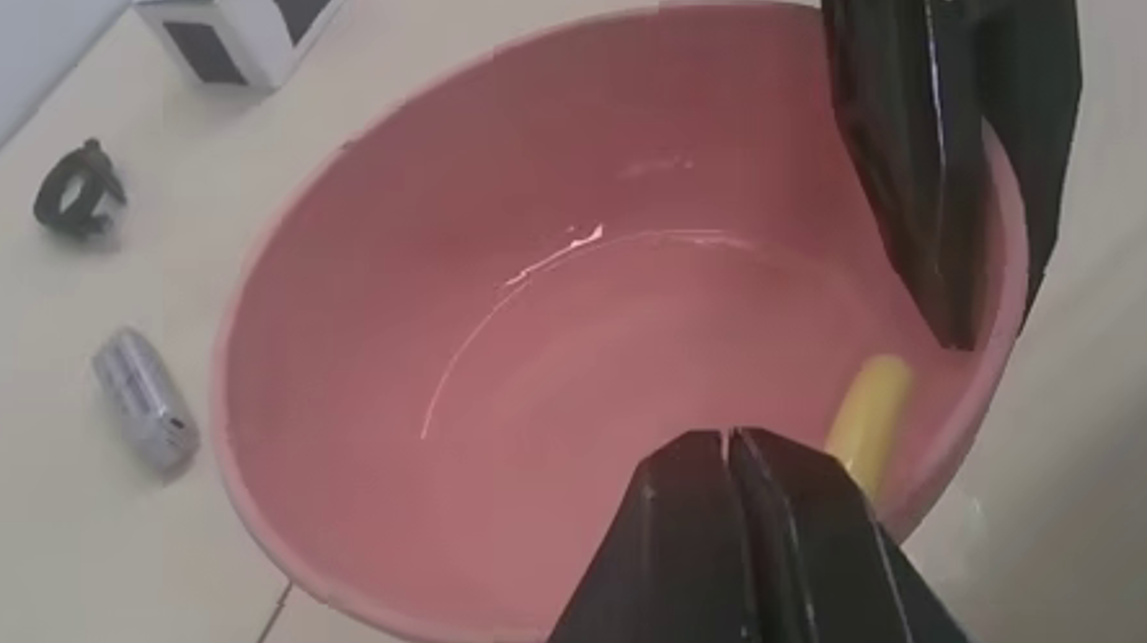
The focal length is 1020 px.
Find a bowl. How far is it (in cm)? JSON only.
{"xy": [603, 244], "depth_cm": 21.2}
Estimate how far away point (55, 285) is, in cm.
48.5
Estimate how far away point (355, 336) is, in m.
0.191
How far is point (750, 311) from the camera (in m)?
0.194
